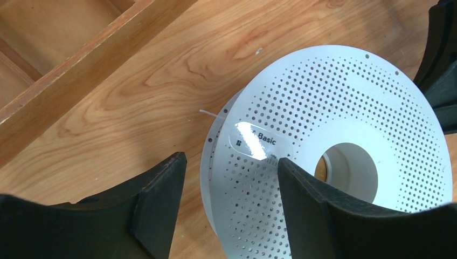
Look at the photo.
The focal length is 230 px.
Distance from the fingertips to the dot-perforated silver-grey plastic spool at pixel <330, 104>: three inches.
